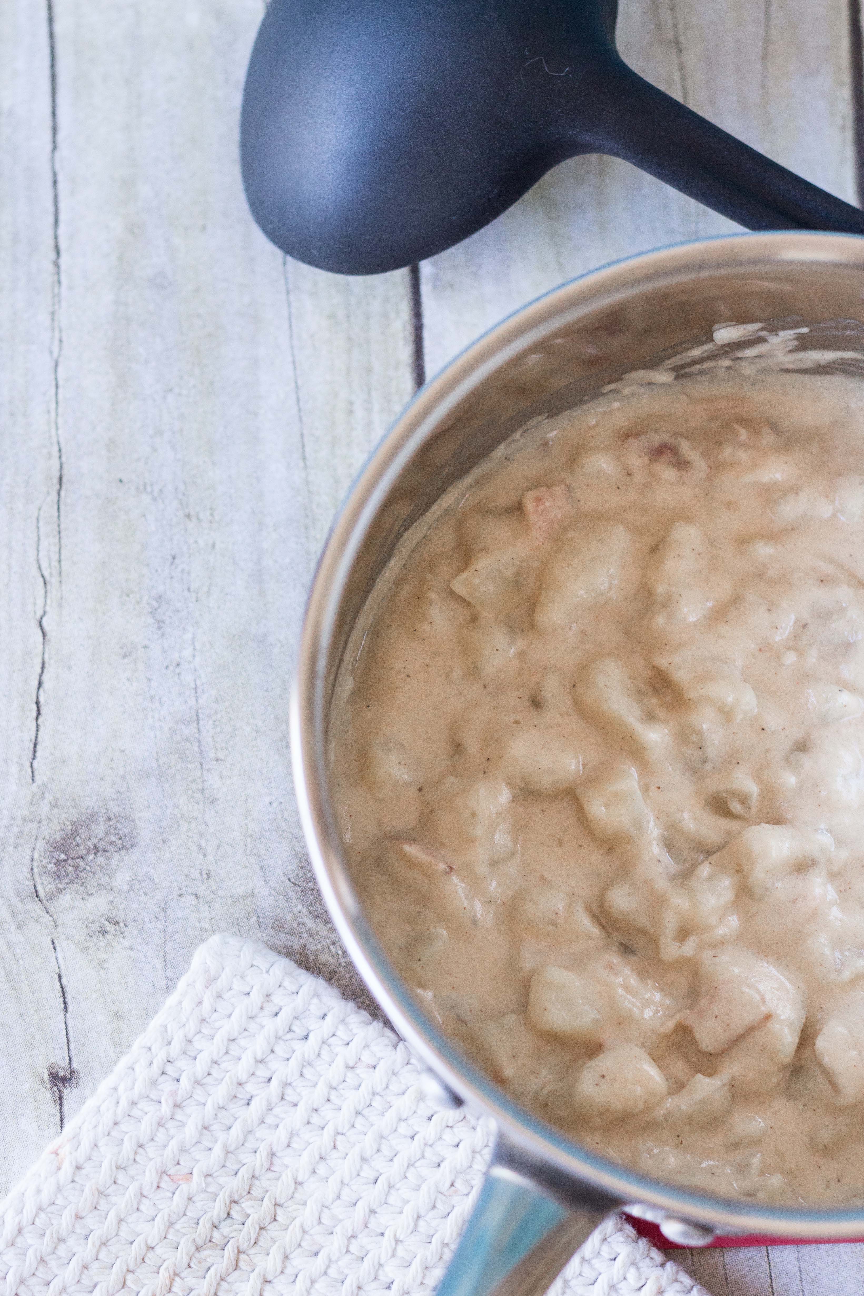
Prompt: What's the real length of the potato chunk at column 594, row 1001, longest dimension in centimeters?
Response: 2.6

